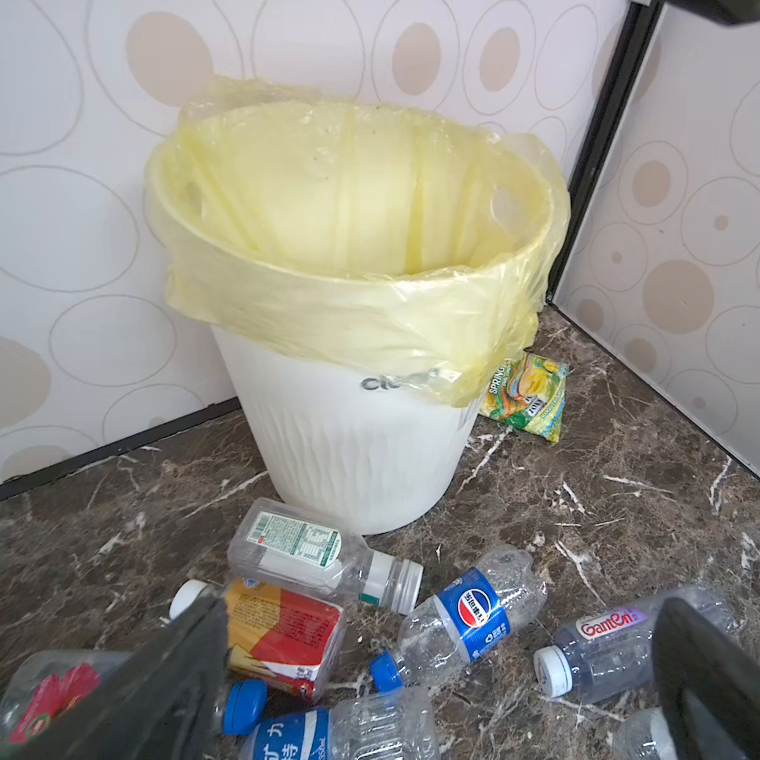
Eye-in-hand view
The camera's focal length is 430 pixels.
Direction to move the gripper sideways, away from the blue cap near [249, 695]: right.
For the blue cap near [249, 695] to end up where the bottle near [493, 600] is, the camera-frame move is 18 cm right, 4 cm up and 5 cm forward.
